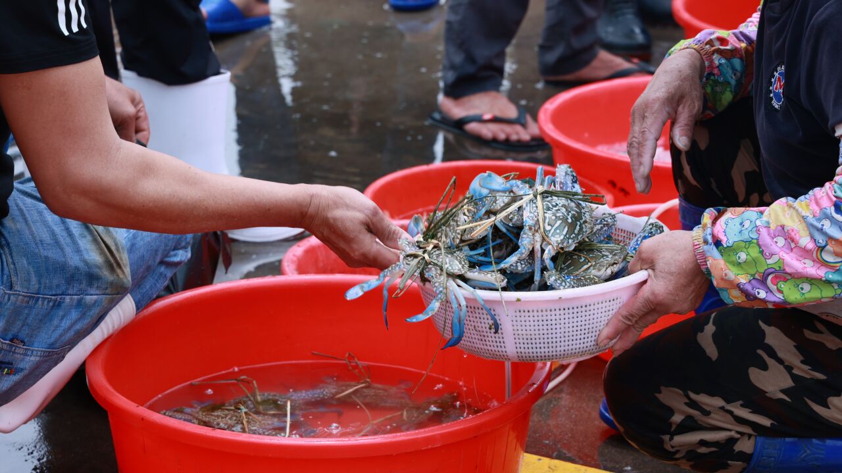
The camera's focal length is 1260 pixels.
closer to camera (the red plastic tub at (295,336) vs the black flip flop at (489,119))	the red plastic tub
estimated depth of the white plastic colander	1.37 m
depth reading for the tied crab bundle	1.46 m
